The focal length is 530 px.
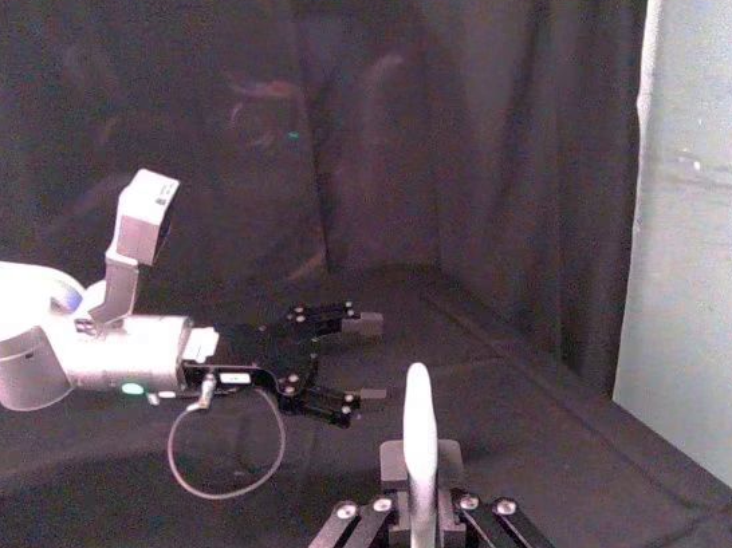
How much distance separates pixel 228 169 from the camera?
2.622 feet

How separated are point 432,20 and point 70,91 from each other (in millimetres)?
515

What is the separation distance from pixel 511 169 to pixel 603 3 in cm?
26.7

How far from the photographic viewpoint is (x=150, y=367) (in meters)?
0.391

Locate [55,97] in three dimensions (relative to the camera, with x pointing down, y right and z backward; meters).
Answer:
(-0.240, -0.421, -0.718)

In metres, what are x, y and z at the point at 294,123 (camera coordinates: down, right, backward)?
(-0.226, -0.108, -0.793)

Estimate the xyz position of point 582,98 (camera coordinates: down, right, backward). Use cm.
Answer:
(-26.5, 32.7, -77.6)

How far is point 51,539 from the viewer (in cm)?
39.8

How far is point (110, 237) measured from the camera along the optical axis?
80.8 centimetres

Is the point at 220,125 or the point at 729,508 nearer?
the point at 729,508

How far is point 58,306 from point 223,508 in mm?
200

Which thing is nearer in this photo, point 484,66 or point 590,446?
point 590,446

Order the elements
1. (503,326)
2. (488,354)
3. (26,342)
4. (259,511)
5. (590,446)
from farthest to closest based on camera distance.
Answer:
1. (503,326)
2. (488,354)
3. (590,446)
4. (259,511)
5. (26,342)

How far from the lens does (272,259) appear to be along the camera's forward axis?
34.27 inches

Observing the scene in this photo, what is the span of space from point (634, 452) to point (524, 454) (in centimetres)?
9.5

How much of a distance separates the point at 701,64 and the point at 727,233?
0.753ft

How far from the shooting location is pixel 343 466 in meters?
0.455

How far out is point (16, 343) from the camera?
37.1cm

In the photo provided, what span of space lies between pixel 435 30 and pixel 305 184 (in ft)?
0.993

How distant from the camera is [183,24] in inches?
28.01

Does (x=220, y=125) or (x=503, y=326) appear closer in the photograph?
(x=503, y=326)

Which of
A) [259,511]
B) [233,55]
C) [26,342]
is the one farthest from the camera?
[233,55]

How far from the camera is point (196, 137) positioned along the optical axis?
0.772 metres
